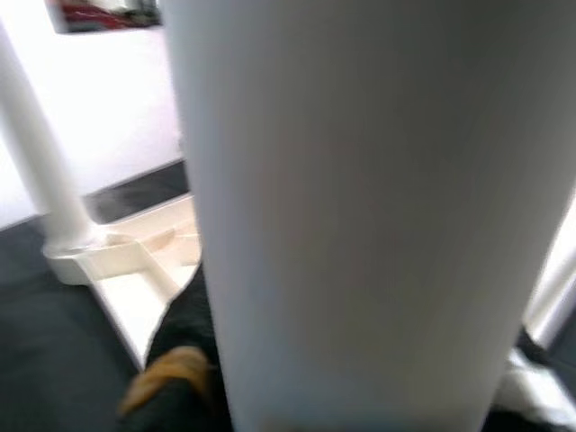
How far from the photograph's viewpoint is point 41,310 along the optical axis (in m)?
0.291

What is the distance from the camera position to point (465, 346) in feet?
0.172

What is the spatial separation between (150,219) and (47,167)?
0.100 metres

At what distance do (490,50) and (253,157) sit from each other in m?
0.027

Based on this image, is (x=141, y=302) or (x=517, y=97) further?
(x=141, y=302)

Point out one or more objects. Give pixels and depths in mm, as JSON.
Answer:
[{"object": "leg", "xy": [359, 206], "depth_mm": 42}]

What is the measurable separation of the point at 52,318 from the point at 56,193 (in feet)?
0.326

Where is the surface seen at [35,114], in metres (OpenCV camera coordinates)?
(-0.189, -0.075, 0.274)

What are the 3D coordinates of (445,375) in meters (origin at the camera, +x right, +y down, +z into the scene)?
(0.024, 0.025, 0.055)

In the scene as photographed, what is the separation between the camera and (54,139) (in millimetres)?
289

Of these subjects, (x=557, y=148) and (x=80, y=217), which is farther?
(x=80, y=217)

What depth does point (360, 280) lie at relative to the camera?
46 millimetres

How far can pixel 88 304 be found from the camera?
296 millimetres

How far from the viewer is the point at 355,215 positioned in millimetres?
42

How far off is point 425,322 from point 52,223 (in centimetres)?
33.7

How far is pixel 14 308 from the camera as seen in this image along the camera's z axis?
29.4 cm

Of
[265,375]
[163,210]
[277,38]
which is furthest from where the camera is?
[163,210]

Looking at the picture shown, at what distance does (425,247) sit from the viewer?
0.142 feet
